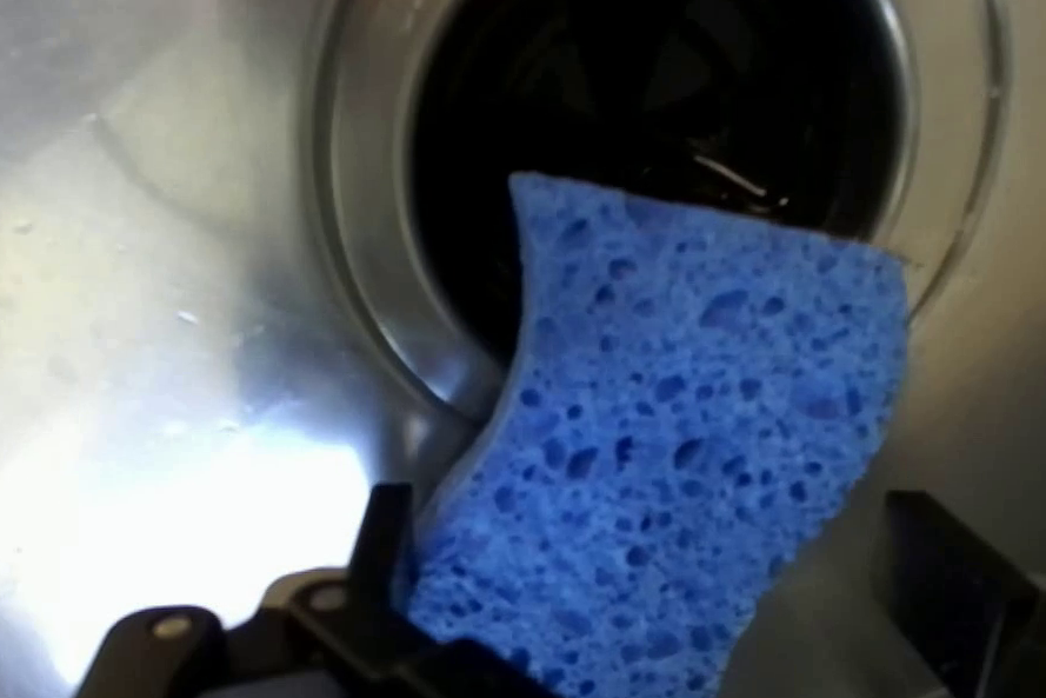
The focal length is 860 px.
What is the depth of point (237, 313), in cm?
15.1
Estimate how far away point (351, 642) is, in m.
0.11
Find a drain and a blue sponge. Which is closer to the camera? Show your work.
Drain: at (691, 101), depth ≈ 17.4 cm
Blue sponge: at (680, 439), depth ≈ 14.9 cm
Comparison: 14.9 < 17.4
Answer: blue sponge
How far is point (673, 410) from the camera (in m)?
0.15
